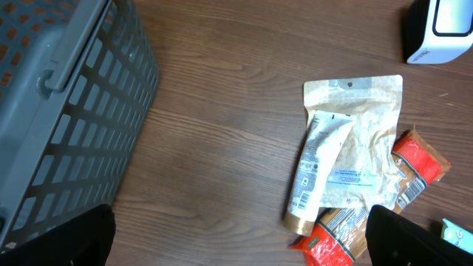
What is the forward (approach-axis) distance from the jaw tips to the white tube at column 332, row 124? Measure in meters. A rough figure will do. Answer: Roughly 0.30 meters.
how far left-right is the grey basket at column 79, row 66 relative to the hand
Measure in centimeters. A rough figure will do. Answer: 12 centimeters left.
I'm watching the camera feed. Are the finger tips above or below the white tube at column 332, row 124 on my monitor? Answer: Below.
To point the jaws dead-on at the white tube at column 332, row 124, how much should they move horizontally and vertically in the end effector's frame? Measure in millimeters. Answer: 162 millimeters right, then 93 millimeters down.
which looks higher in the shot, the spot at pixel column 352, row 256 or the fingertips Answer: The fingertips.
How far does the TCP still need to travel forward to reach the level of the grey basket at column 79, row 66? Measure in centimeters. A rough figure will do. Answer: Roughly 12 centimeters.
